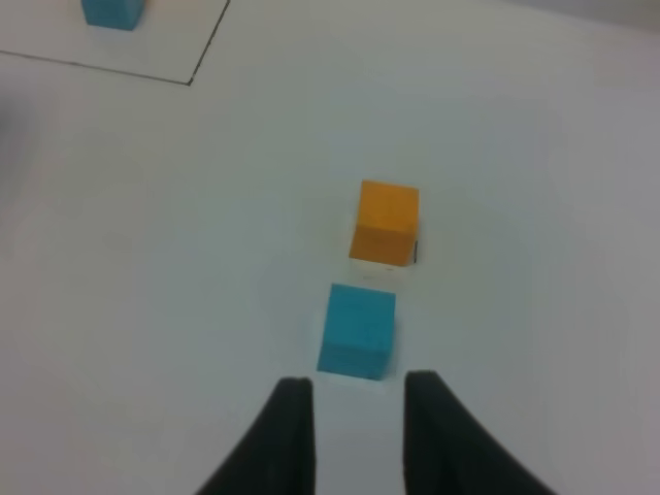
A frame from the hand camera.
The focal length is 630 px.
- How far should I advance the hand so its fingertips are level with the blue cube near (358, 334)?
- about 21.3 cm
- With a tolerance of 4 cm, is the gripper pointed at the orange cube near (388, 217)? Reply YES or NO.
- NO
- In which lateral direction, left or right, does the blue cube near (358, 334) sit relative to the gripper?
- right
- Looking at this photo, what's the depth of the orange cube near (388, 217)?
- about 41.1 cm
